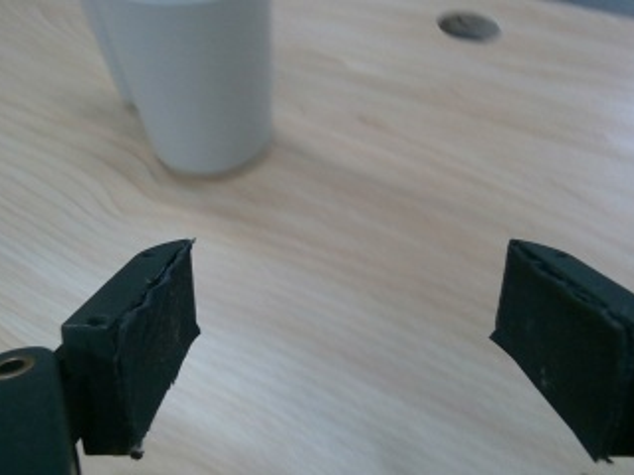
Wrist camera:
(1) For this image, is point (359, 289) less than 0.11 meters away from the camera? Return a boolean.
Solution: false
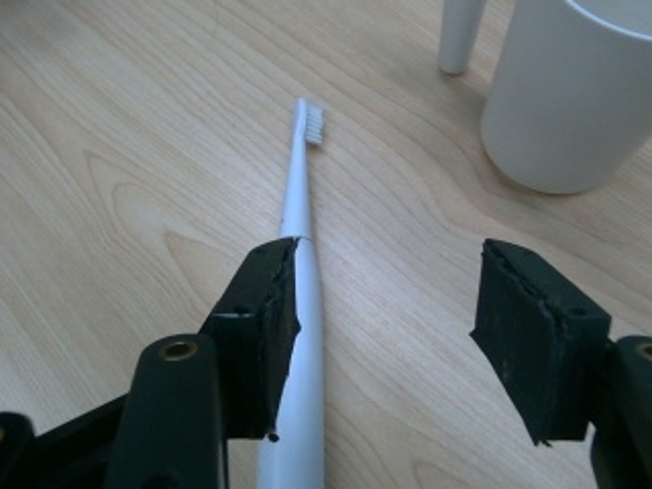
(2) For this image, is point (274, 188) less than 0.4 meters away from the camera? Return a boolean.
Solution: true
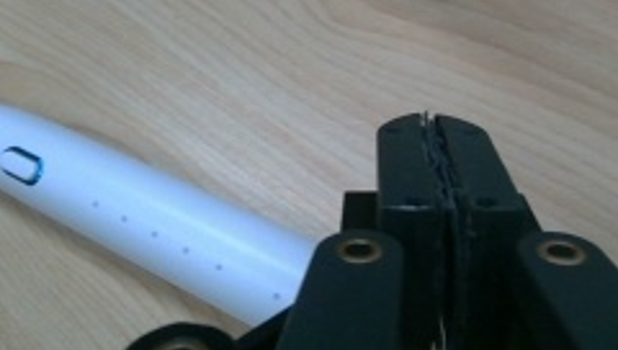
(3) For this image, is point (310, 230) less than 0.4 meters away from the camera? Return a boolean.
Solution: true
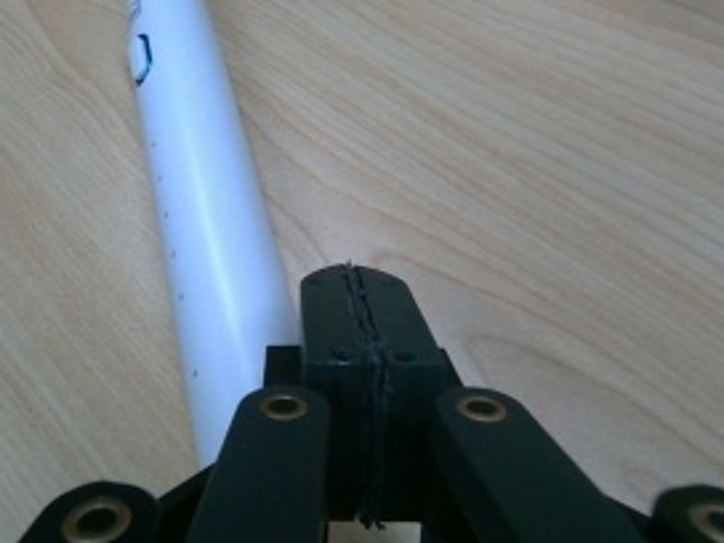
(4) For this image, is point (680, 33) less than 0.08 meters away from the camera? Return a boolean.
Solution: false
